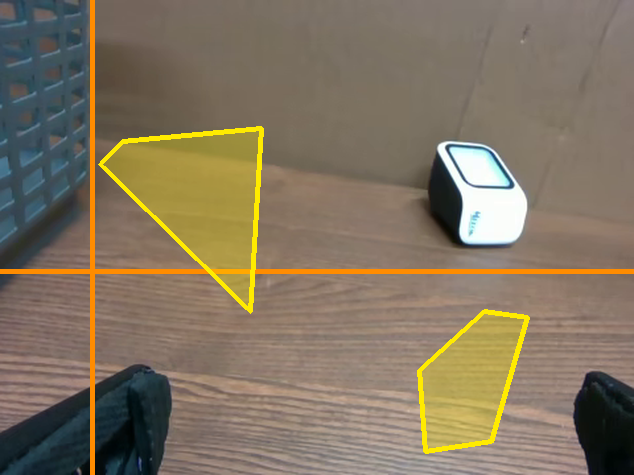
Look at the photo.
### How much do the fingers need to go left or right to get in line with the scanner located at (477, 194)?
Right by 4.8 inches

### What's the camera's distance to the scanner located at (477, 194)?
About 19.0 inches

